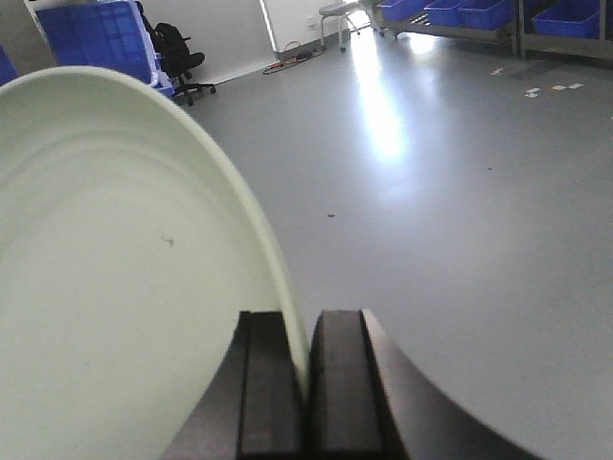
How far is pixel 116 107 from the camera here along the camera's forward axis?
5.94 inches

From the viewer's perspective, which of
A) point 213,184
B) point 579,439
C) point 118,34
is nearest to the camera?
point 213,184

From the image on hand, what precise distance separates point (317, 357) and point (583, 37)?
10.062ft

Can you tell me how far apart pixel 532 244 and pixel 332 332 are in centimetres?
165.5

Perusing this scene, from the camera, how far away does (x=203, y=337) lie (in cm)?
15.7

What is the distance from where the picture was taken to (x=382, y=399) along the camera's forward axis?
8.4 cm

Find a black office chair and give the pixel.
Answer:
[177, 57]

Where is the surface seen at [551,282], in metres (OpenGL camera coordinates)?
(0.726, -0.198, -1.417)

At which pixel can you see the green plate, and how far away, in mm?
(106, 269), 174 mm

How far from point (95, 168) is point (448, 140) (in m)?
2.420

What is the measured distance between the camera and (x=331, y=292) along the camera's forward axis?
166.2cm

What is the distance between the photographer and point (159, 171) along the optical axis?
154 mm

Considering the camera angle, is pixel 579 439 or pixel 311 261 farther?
pixel 311 261

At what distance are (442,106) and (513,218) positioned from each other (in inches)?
50.58

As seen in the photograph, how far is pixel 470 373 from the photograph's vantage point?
123.1 cm

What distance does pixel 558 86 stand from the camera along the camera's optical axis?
2.571 metres

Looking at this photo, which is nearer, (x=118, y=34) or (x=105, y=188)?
(x=105, y=188)

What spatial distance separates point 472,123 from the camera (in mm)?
2516

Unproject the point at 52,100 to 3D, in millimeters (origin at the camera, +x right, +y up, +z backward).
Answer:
(-85, 39, -161)
